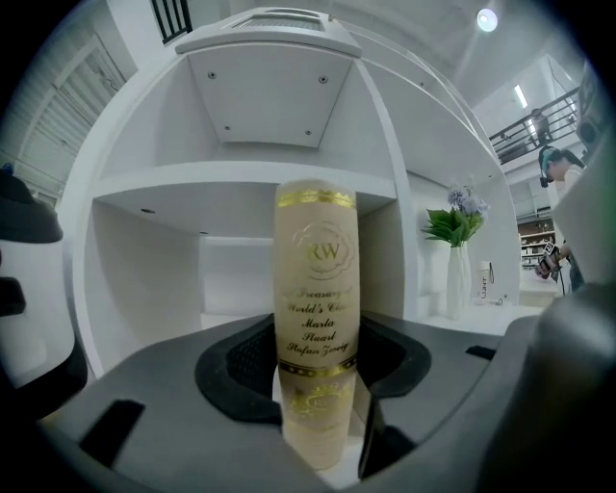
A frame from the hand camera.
Query: Does this frame include the book? Reply YES or NO.
Result: YES.
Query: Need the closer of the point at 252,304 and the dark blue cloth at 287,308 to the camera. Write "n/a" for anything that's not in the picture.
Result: n/a
